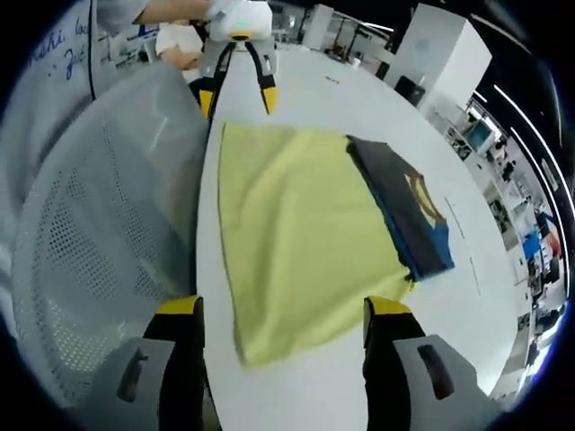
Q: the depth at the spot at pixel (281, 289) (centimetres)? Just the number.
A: 18.6
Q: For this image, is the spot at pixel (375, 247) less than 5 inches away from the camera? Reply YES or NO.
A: NO
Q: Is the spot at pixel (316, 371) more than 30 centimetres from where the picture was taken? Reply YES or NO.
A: NO
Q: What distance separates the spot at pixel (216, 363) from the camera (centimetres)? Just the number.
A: 13.5
